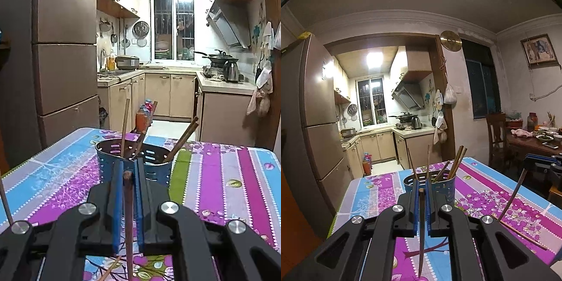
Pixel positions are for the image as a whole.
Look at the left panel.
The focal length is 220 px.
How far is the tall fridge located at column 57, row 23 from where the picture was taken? Roughly 0.90 m.
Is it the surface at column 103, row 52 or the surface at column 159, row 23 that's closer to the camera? That would be the surface at column 103, row 52.
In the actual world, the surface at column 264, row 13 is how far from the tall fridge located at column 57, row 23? Around 1.59 m, point to point.
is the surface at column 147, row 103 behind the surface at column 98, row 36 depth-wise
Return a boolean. True
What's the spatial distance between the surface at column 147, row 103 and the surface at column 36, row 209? Best guess: 2.74 m.
